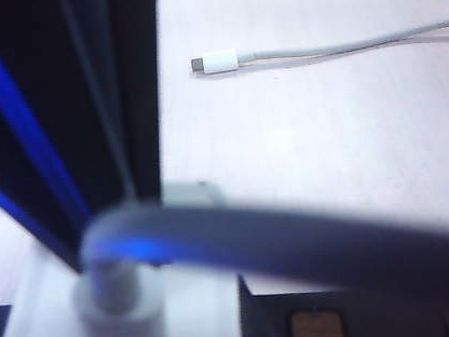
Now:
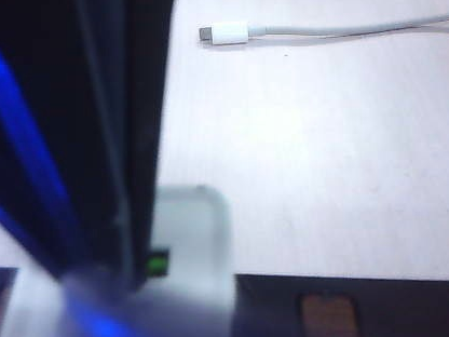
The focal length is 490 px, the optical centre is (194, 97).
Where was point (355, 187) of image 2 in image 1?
[347, 201]
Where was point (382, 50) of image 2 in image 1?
[369, 64]
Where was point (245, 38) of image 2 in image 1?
[235, 65]
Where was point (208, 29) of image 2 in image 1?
[200, 60]
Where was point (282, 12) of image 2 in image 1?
[271, 36]
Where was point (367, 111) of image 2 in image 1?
[356, 126]
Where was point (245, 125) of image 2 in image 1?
[238, 149]
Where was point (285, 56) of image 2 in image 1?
[275, 79]
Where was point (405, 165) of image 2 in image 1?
[395, 176]
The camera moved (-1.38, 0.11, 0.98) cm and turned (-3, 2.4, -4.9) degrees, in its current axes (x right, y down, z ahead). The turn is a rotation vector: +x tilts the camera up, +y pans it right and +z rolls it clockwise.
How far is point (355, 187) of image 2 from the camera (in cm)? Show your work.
In image 1: (347, 201)
Lens distortion: small
With the camera's turn undone = (347, 201) rotated by (3, -2.4, 4.9) degrees = (315, 185)
Parallax in x = 315 - 355 = -40 px
Pixels from centre = 315 - 194 = 121 px
Depth = (focal length × move right - pixels from centre × move ahead) / parallax = (490 × (-1.38) - 121 × 0.98) / (-40) = (-676.2 - 118.58) / (-40) = -794.78 / (-40) = 19.9 cm
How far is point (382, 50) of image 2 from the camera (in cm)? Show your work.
In image 1: (369, 64)
Lens distortion: small
With the camera's turn undone = (369, 64) rotated by (3, -2.4, 4.9) degrees = (350, 53)
Parallax in x = 350 - 382 = -32 px
Pixels from centre = 350 - 194 = 156 px
Depth = (focal length × move right - pixels from centre × move ahead) / parallax = (490 × (-1.38) - 156 × 0.98) / (-32) = (-676.2 - 152.88) / (-32) = -829.08 / (-32) = 25.9 cm
